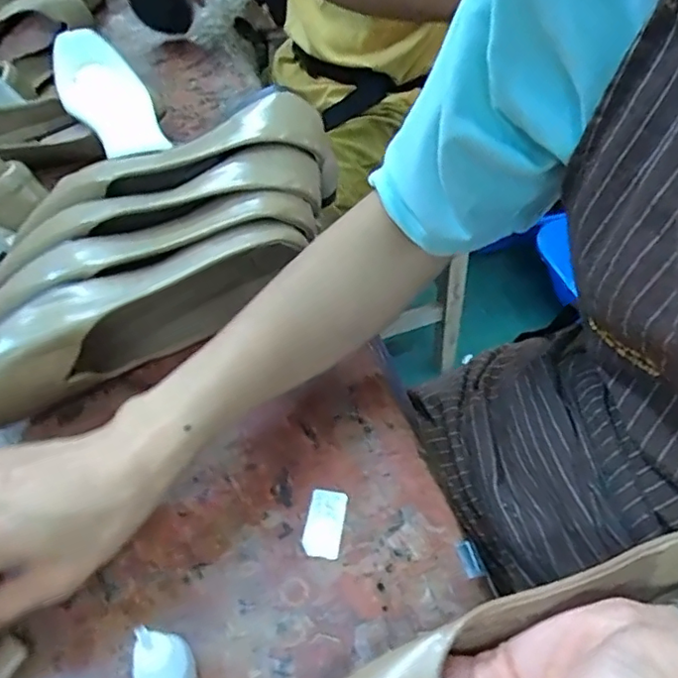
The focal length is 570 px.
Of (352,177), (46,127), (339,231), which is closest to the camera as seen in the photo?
(339,231)

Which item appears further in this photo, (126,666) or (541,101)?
(126,666)

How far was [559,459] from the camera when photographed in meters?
0.36

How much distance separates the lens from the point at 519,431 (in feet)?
1.31

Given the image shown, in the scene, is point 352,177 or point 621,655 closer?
point 621,655

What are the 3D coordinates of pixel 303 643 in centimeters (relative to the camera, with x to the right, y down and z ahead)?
(-1.8, 15.3, 28.7)

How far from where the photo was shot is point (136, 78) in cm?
67.0

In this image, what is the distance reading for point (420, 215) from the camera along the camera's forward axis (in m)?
0.33

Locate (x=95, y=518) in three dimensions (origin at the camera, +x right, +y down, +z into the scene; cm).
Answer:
(-11.3, 8.3, 26.5)

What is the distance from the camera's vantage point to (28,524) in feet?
0.82

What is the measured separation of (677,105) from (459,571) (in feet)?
0.79

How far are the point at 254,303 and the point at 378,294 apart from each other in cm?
7.6

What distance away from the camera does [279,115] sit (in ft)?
1.46

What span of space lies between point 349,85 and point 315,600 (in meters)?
0.68

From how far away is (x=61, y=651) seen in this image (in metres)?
0.29

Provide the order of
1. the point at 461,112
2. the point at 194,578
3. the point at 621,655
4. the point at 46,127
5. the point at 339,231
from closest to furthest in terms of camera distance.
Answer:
the point at 621,655
the point at 461,112
the point at 194,578
the point at 339,231
the point at 46,127

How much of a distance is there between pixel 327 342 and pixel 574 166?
0.16 meters

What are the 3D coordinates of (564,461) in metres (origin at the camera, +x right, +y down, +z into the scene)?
(0.142, 0.077, 0.361)

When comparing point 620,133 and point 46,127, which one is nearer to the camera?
point 620,133

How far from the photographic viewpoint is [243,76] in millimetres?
769

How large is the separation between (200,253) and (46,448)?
15.3 centimetres

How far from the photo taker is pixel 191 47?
849 mm

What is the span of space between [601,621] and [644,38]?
0.733ft
